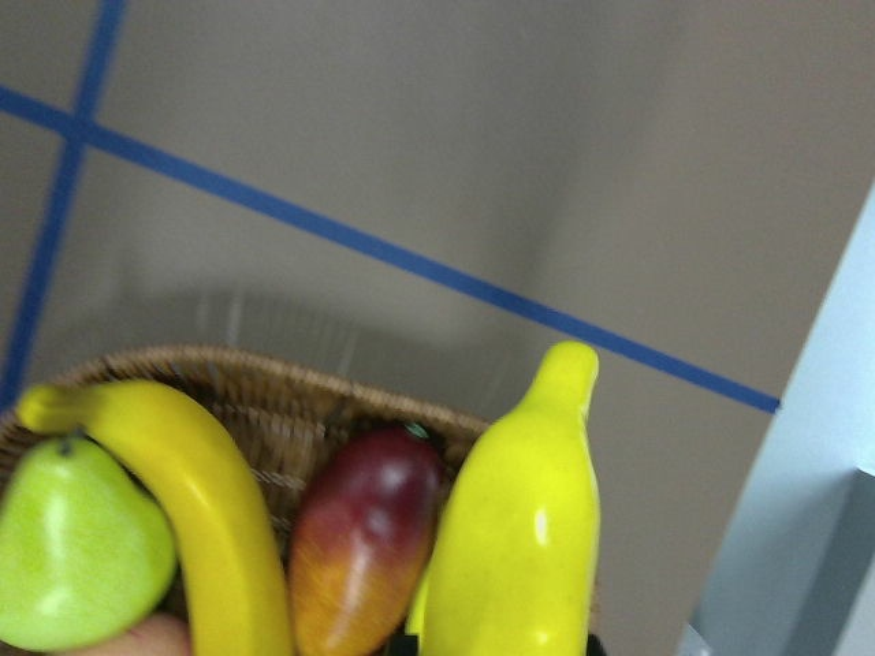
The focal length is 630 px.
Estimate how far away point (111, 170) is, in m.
0.334
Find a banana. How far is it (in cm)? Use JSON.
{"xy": [506, 586], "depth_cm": 13.6}
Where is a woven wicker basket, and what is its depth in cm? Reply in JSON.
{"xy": [287, 413], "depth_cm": 31.7}
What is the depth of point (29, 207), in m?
0.332
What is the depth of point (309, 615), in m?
0.283
